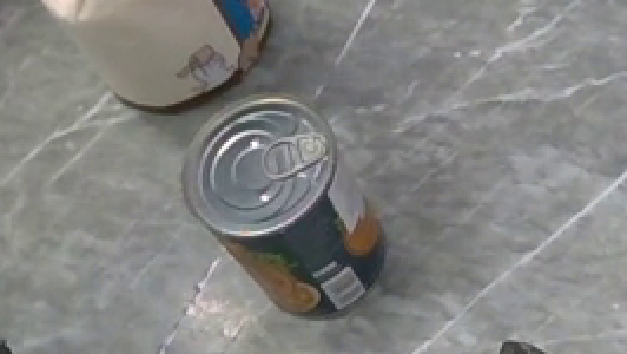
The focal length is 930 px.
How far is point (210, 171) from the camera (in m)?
0.434
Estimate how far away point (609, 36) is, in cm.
51.8
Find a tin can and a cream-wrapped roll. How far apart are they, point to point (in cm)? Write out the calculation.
Tin can: pixel (272, 185), depth ≈ 42.1 cm
Cream-wrapped roll: pixel (161, 5), depth ≈ 51.1 cm
Offset in the image plane ≈ 12.2 cm
Depth offset = 51.1 − 42.1 = 9.0 cm
Straight-line distance = √(offset in the image plane² + depth offset²) = √(12.2² + 9.0²) = 15.2 cm
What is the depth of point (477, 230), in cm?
49.5
